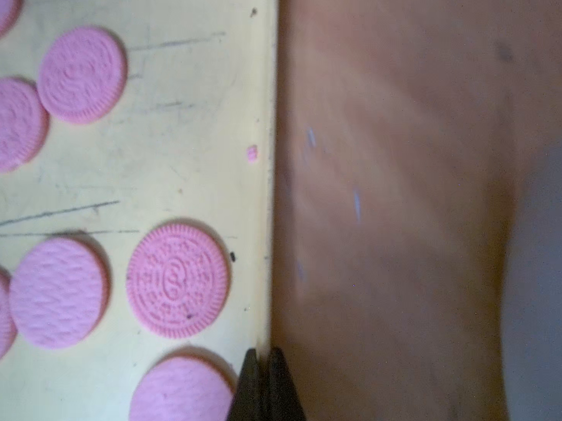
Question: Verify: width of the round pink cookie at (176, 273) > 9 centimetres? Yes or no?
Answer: no

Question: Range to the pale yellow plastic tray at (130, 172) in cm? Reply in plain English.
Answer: Around 11.0 centimetres.

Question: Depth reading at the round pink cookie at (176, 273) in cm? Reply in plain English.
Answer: It's about 10.3 centimetres away.

